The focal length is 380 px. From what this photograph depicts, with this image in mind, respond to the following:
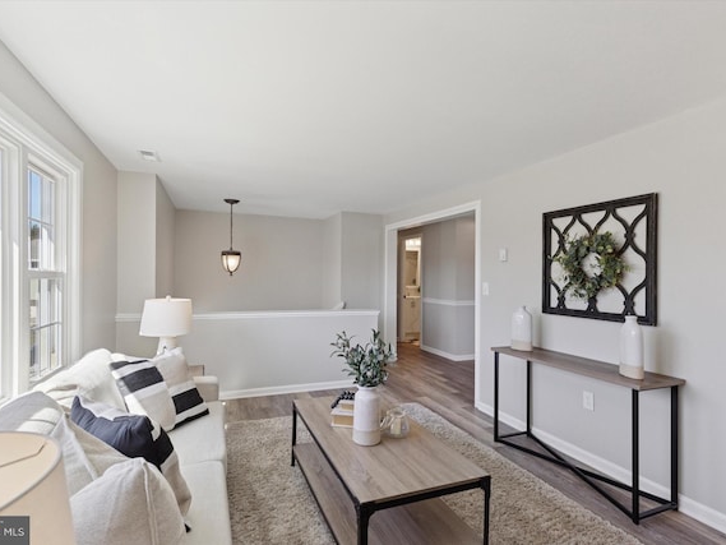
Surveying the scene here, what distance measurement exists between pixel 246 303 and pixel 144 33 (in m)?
4.89

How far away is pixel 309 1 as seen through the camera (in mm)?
1355

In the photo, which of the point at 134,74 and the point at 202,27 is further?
the point at 134,74

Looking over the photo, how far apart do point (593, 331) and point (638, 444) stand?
0.77m

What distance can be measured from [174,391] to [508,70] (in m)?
2.56

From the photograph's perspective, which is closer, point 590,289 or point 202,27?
point 202,27

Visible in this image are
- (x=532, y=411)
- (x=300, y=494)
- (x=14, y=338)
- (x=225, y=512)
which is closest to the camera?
(x=225, y=512)

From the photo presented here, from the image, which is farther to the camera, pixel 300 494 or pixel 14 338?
pixel 300 494

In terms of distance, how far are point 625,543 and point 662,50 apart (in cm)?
235

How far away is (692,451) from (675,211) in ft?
4.65

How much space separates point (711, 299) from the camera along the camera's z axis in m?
2.21

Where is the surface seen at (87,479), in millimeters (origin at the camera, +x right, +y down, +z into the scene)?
(-742, 556, 987)

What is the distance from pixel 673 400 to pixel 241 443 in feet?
9.58

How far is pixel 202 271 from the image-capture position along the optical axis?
19.0 feet

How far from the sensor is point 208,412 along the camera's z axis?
240 cm

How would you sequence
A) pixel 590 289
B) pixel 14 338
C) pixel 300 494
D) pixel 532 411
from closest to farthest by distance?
pixel 14 338
pixel 300 494
pixel 590 289
pixel 532 411

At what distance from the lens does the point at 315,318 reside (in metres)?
4.56

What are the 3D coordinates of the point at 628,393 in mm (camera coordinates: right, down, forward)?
(1778, 815, 2598)

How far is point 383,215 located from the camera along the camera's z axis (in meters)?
5.91

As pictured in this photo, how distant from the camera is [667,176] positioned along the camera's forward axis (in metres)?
2.40

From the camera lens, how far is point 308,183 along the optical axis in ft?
13.1

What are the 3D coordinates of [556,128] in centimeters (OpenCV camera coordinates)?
(127, -94, 252)

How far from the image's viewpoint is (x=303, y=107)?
2.21m
